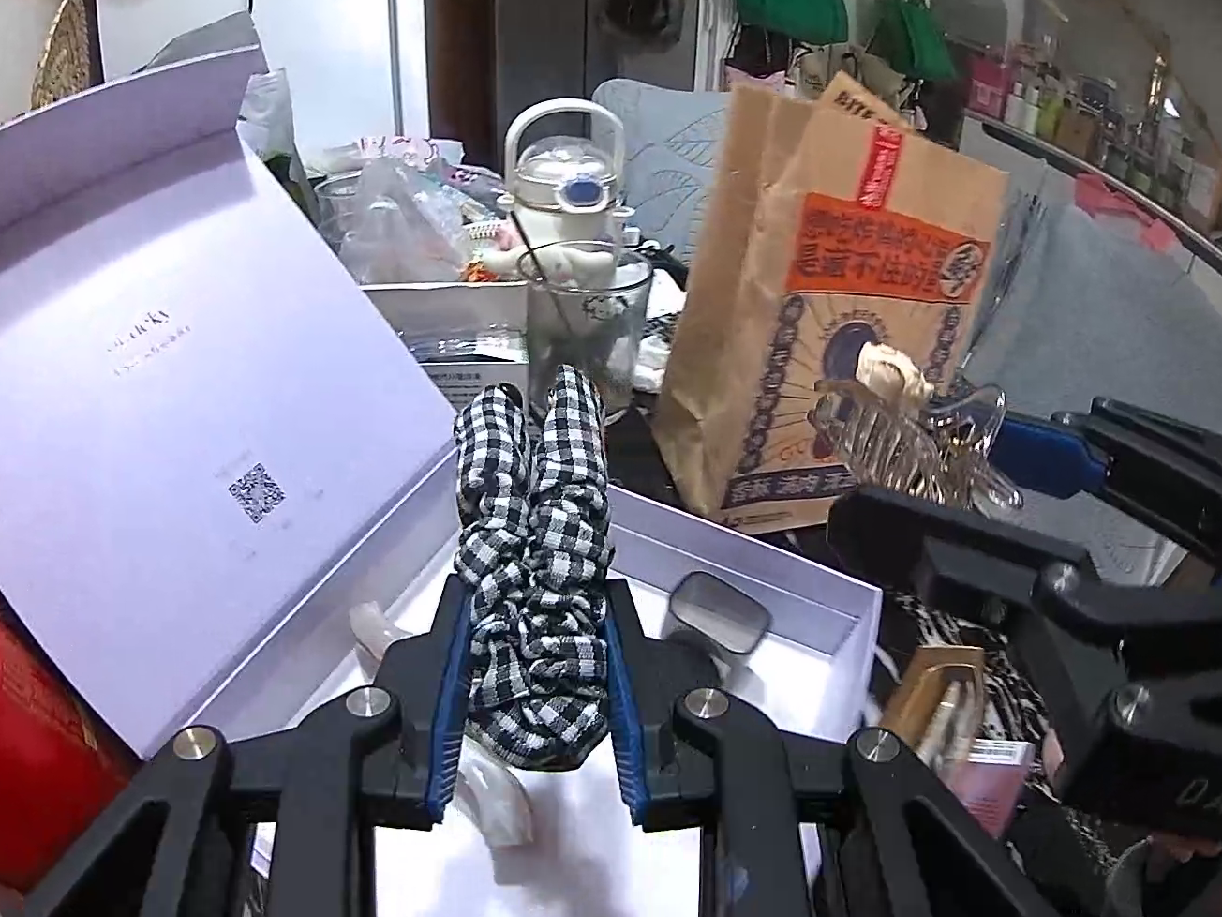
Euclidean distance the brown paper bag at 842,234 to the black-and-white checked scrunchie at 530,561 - 19.8 centimeters
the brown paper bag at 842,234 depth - 20.7 centimeters
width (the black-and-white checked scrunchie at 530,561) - 3.0 centimeters
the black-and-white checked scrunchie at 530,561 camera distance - 11.2 centimeters
